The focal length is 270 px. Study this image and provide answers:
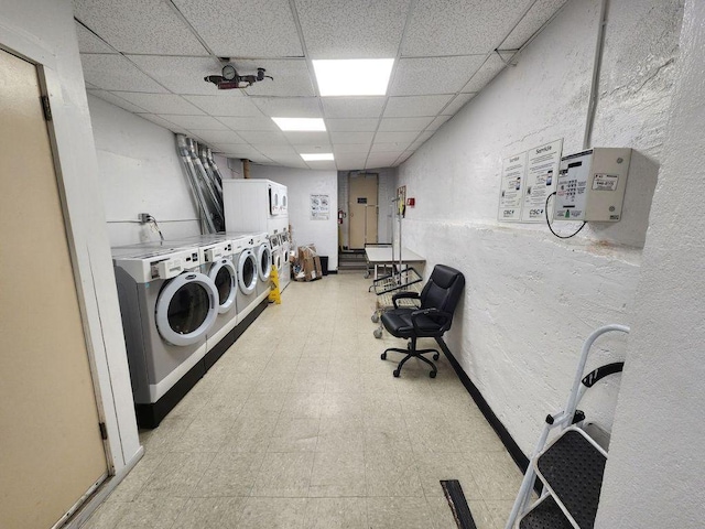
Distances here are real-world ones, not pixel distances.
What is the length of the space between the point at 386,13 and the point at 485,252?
1543 millimetres

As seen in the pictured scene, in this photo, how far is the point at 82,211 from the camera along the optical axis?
126 centimetres

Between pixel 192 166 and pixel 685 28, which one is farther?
pixel 192 166

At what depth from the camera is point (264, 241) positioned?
394 centimetres

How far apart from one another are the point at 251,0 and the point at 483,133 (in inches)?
66.7

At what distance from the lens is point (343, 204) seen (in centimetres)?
717

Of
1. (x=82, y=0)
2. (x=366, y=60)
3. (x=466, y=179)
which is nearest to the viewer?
(x=82, y=0)

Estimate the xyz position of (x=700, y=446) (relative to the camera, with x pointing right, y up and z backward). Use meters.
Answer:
(0.63, -0.33, -0.49)

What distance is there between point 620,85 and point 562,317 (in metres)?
0.94

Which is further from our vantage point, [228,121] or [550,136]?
[228,121]

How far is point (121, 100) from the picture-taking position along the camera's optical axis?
2400 millimetres

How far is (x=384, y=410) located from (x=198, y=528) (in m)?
1.20

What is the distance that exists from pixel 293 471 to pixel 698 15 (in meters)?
2.13

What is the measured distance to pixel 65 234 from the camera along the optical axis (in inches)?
47.7

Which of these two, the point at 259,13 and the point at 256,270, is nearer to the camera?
the point at 259,13

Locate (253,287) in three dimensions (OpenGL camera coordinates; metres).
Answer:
(-1.22, -0.28, -3.38)

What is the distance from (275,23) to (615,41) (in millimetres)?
1474

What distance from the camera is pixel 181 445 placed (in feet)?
5.54

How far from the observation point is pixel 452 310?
2.34 m

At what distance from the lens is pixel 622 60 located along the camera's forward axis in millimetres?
1012

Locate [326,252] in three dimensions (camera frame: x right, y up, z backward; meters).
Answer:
(-0.59, 0.27, -6.29)

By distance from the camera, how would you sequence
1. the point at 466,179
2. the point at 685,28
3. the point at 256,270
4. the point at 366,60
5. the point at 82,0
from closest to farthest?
the point at 685,28 < the point at 82,0 < the point at 366,60 < the point at 466,179 < the point at 256,270

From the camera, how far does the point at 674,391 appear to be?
0.54 m
